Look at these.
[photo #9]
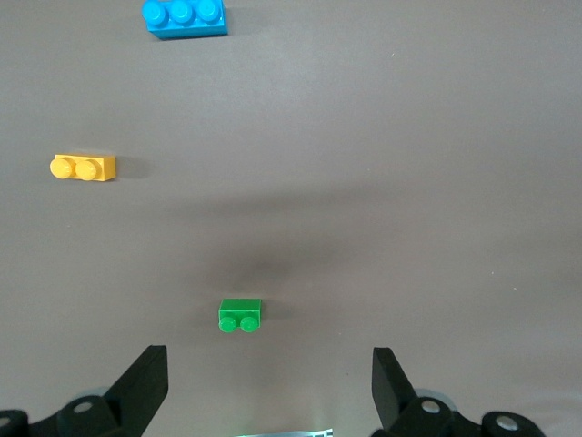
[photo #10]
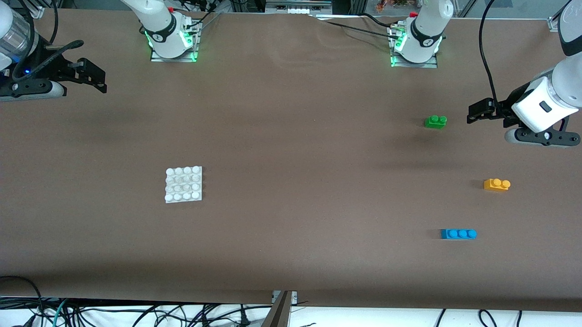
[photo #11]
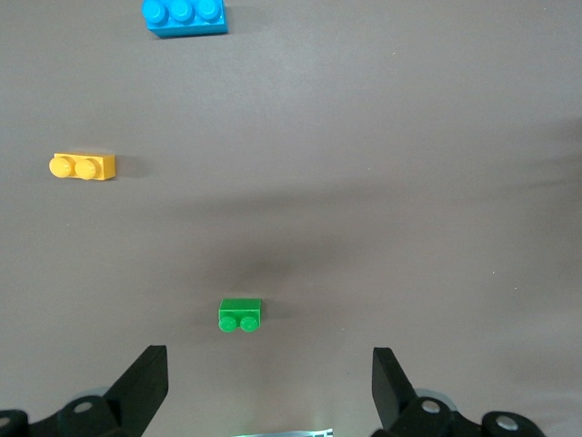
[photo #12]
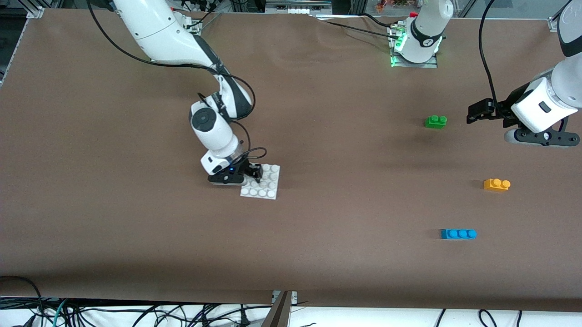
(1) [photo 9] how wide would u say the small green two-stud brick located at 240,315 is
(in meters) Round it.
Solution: About 0.07 m across.
